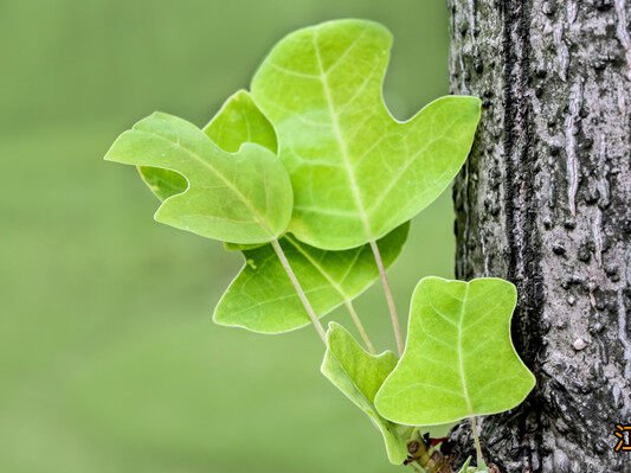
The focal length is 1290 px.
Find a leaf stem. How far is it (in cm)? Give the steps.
Location: (388, 296)
Endpoints: (373, 240), (403, 352)
Size in the image = √((403 - 373)² + (352 - 240)²) = 116 px
True size ≈ 4.0 cm
Distance from the camera = focal length · true size / size in the image = 1290 · 4.0 / 116 = 44.5 cm
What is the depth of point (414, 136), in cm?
44.3
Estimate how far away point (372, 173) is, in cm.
44.9
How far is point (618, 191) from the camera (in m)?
0.409
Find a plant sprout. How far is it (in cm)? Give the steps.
Location: (340, 227)
Endpoints: (244, 91), (485, 468)
Size in the image = √((485 - 244)² + (468 - 91)²) = 447 px
True size ≈ 15.3 cm
Distance from the camera = focal length · true size / size in the image = 1290 · 15.3 / 447 = 44.2 cm
